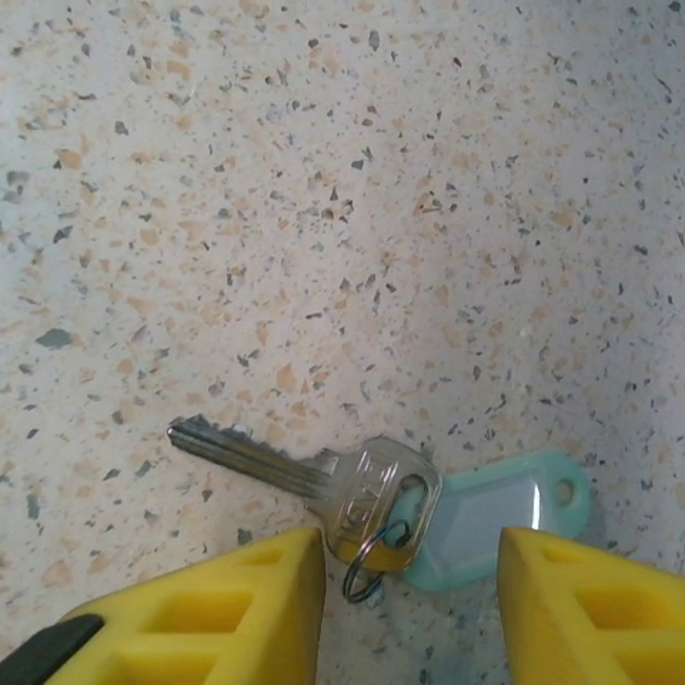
1. If a finger tracing straight across the picture must touch the silver key @ (310, 470) before the pale green plastic tag @ (510, 511), does it start from the right or left? Format: JSON
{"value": "left"}
2. Is the x-value of the pale green plastic tag @ (510, 511) larger than that of the silver key @ (310, 470) in the image? Format: JSON
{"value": "yes"}
